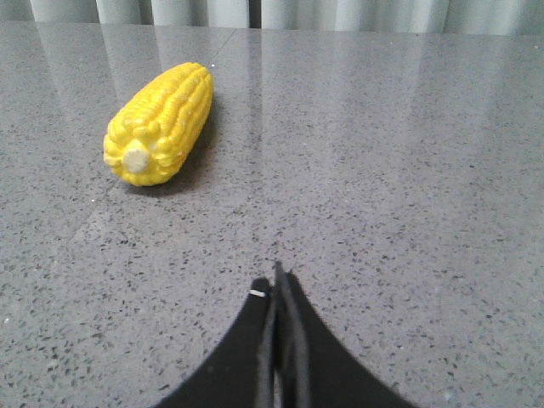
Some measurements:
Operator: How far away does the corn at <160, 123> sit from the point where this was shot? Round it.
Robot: 10 in.
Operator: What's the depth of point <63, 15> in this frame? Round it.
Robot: 27 in.
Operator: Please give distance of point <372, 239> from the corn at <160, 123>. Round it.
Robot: 5 in.
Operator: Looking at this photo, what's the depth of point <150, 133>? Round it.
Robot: 9 in.
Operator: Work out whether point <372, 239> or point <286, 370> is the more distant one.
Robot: Point <372, 239>.
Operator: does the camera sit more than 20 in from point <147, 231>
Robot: No.
